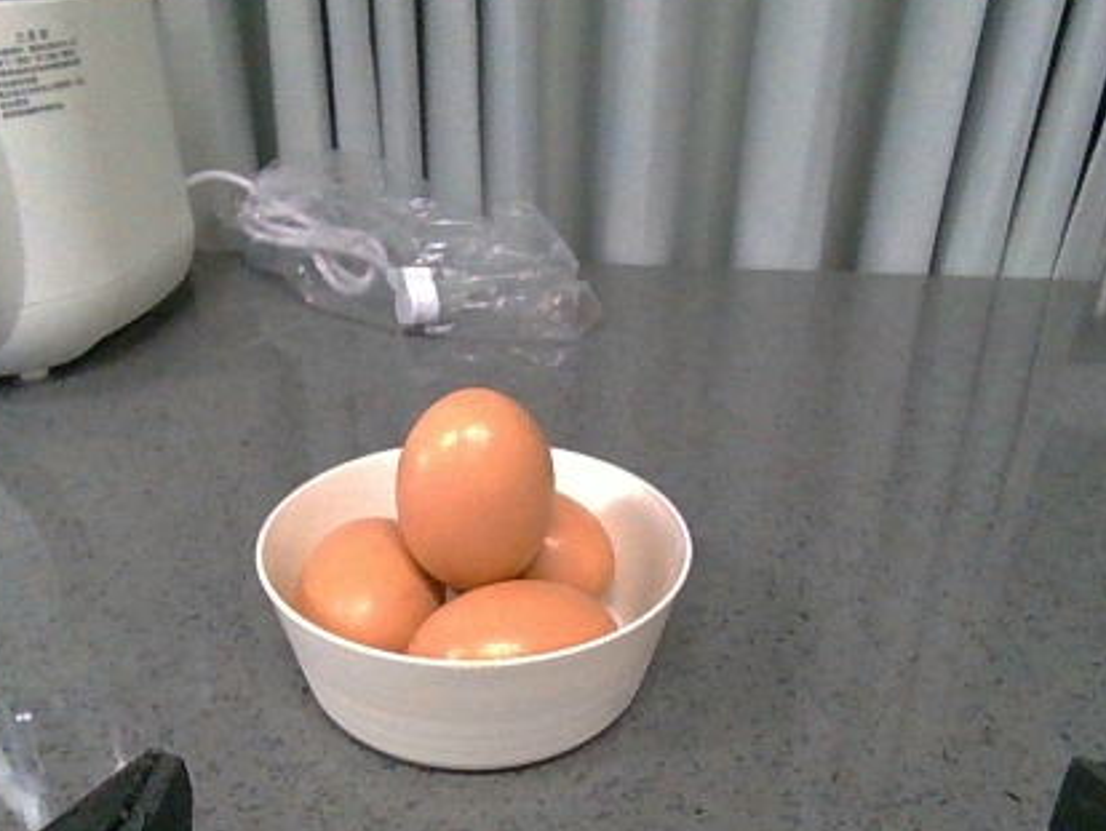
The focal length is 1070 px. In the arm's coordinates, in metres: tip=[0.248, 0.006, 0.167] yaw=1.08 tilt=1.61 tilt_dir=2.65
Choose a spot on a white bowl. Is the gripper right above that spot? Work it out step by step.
White bowl: at (476, 677)
Spot straight below the gripper: below the picture
Gap right in the picture ~ -0.020 m
Gap up in the picture ~ 0.128 m
Picture right, in the arm's axes = (cos(yaw), sin(yaw)) = (cos(1.08), sin(1.08)) = (0.471, 0.882)
Picture up, in the arm's axes = (-sin(yaw), cos(yaw)) = (-0.882, 0.471)
Move = gap right * picture right + gap up * picture up = -0.020 * (0.471, 0.882) + 0.128 * (-0.882, 0.471) = (-0.122, 0.043) m
New position = tip + move = (0.248, 0.006) + (-0.122, 0.043) = (0.126, 0.049) m
Length of the move = sqrt((-0.122)**2 + 0.043**2) = 0.129 m
Lined up (within 0.02 m)? 0.129 >= 0.02, so no
